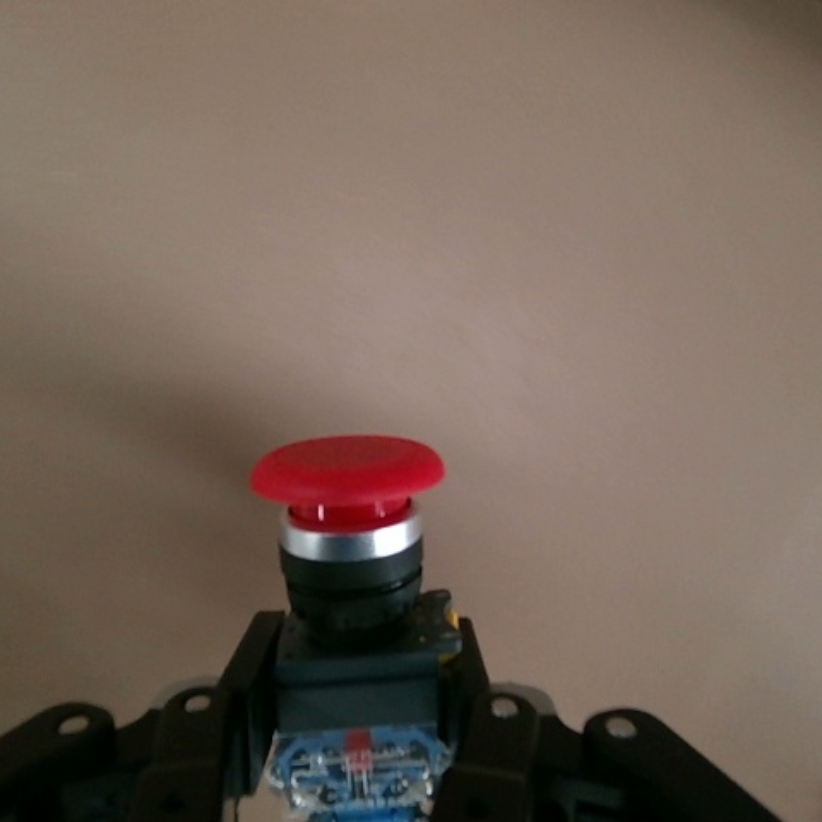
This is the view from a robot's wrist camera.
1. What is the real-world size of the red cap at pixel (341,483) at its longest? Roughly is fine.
0.04 m
